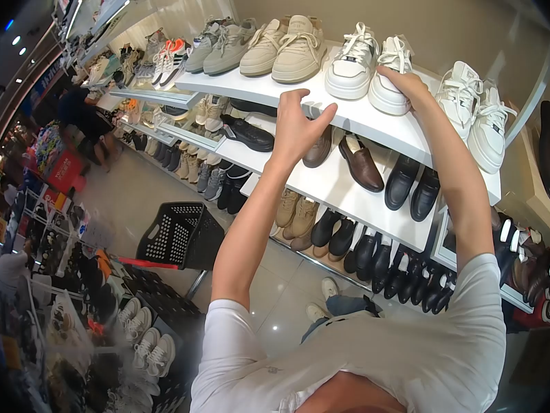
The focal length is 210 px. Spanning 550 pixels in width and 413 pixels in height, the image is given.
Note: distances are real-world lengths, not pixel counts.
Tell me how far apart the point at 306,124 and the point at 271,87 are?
0.234 meters

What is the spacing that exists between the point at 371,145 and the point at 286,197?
503mm

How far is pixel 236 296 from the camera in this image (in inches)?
12.18

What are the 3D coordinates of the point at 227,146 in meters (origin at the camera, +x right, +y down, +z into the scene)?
(-0.217, -0.273, 0.933)

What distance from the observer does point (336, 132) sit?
33.20 inches

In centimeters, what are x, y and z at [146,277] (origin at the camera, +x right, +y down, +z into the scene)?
(-98.1, 54.3, 134.0)

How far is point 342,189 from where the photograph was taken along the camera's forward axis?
749mm

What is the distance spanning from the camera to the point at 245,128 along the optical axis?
836 mm

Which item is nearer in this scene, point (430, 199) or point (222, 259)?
point (222, 259)

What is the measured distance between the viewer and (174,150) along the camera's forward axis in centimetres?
163.0

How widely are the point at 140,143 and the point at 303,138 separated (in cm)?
218.3

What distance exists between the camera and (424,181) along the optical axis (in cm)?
61.0

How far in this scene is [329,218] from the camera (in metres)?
1.015

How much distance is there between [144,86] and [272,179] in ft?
3.805

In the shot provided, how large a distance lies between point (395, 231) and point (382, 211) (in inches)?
3.46

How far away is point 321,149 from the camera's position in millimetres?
759

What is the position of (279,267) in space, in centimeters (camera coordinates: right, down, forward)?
(3.6, 46.6, 158.6)

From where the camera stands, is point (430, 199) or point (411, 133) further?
point (430, 199)

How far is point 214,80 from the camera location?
516 mm

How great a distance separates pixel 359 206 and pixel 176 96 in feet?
2.820
